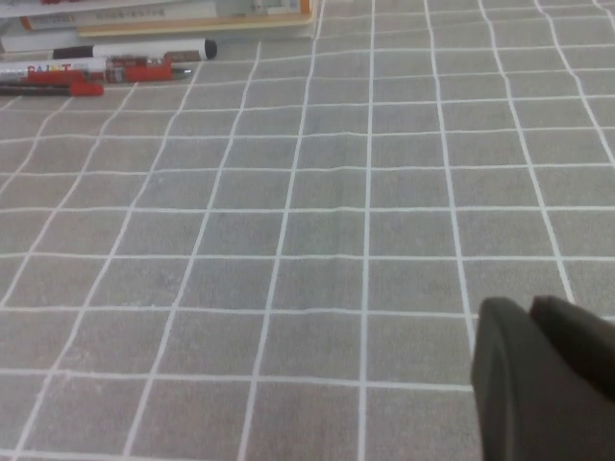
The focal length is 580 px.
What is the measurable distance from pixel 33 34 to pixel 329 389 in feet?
1.423

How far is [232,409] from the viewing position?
0.244 metres

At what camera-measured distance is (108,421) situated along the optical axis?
0.247 m

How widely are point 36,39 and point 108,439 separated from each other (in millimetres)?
402

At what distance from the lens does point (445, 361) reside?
0.250m

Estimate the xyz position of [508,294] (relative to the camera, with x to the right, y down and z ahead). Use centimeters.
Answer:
(9.8, 2.7, 27.3)

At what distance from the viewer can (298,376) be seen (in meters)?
0.252

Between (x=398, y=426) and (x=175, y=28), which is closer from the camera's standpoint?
(x=398, y=426)

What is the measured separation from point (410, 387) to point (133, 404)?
0.389ft

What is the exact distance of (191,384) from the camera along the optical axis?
0.255 m

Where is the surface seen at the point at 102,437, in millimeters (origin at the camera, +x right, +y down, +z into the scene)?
(-81, 83, 242)

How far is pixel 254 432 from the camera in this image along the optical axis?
0.235 m

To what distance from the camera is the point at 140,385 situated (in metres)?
0.258

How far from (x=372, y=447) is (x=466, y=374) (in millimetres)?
51

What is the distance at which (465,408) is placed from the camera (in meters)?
0.233

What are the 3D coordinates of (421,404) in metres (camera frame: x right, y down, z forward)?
(0.049, 0.068, 0.237)

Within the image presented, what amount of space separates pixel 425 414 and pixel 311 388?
1.87 inches

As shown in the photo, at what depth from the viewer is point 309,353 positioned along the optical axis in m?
0.260

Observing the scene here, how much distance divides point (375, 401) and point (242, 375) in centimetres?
5.9

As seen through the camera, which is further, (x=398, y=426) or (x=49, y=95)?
(x=49, y=95)

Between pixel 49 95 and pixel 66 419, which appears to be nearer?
pixel 66 419
